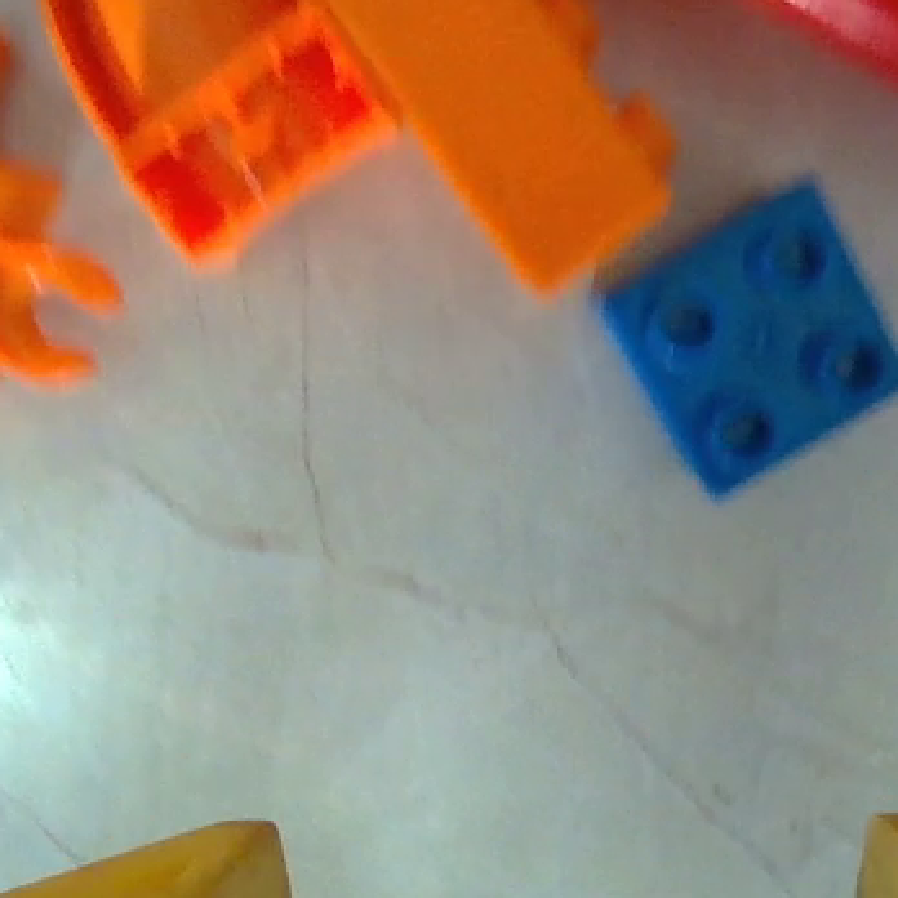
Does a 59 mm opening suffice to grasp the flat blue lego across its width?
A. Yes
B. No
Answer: A
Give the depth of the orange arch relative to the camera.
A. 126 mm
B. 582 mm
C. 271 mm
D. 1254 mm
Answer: A
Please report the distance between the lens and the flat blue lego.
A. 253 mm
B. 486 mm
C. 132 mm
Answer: C
